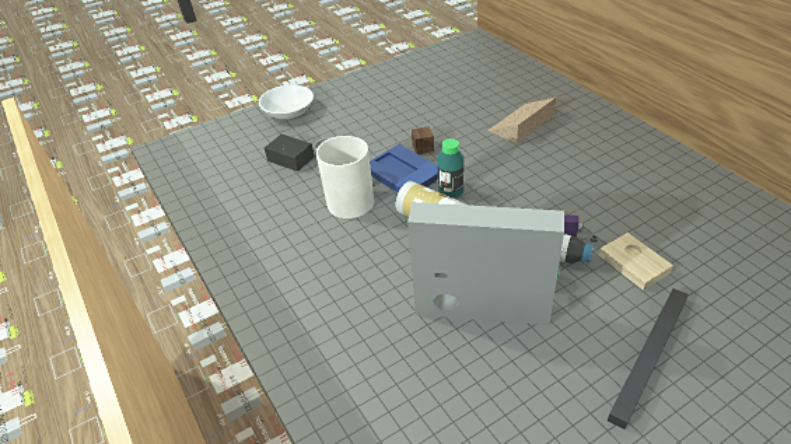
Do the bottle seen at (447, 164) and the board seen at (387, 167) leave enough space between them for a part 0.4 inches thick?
Yes.
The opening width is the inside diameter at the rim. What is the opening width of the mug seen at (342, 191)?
3.4 inches.
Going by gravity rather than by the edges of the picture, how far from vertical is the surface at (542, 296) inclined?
0°.
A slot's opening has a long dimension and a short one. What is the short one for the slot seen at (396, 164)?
1.5 inches.
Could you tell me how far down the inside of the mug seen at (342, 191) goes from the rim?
4.6 inches.
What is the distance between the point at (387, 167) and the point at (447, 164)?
6.4 inches.
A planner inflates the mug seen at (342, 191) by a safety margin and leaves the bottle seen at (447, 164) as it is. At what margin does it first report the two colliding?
4.9 inches.
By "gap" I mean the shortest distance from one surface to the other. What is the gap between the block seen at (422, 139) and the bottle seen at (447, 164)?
4.2 inches.
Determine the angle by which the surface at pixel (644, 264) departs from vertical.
89°.
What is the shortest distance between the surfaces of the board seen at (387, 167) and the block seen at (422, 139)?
0.5 inches.
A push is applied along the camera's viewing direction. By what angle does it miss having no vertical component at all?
41°.
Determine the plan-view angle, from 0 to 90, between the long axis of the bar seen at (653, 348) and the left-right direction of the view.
54°.
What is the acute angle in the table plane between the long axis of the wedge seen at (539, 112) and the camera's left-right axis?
46°.
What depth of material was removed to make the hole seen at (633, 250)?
0.3 inches.
